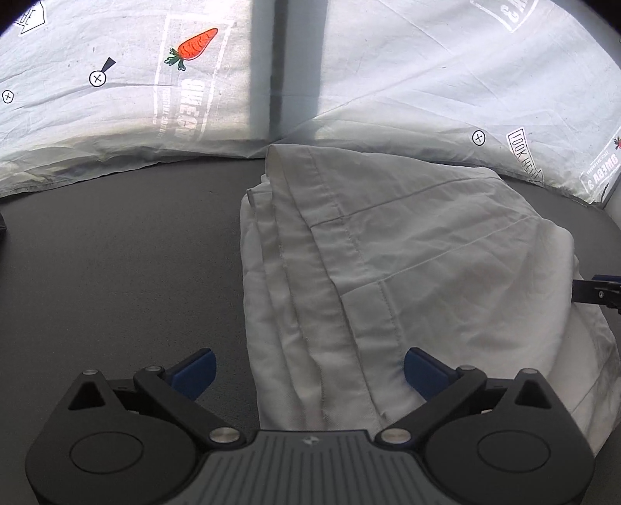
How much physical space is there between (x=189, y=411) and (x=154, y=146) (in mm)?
374

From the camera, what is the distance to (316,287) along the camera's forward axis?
0.477 feet

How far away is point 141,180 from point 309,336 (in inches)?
12.22

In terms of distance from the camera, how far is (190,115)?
0.31 m

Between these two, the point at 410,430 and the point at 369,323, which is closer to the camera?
the point at 410,430

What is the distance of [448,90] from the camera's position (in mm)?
301

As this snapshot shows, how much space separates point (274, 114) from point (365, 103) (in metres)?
0.12

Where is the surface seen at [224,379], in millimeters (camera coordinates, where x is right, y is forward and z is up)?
(-54, 168, -60)

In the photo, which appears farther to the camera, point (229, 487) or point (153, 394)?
point (153, 394)

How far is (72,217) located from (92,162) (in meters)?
0.11

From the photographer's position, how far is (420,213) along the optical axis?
0.572ft

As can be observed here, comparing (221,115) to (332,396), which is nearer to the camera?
(332,396)

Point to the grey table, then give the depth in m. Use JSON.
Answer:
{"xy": [116, 272], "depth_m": 0.212}

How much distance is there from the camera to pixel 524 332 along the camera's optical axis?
0.422ft

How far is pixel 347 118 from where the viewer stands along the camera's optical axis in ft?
1.09

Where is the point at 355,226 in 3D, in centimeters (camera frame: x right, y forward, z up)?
(2.7, 16.6, 3.4)

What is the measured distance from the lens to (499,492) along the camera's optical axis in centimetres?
3.5

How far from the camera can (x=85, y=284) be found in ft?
0.66
